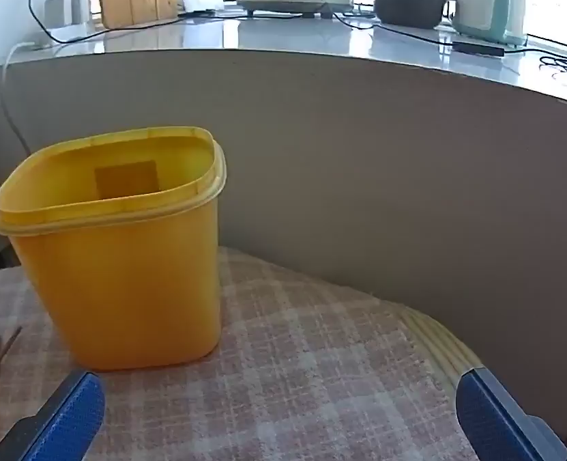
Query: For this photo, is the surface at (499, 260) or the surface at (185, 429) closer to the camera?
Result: the surface at (185, 429)
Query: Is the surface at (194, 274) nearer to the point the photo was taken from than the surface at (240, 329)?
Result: yes
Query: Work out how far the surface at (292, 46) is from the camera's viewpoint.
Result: 14.5in
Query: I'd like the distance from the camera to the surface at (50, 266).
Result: 8.3in
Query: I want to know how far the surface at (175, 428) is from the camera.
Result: 9.3in
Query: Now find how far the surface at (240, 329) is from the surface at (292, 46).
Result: 10.1in
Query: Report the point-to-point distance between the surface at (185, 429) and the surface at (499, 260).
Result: 12.1in
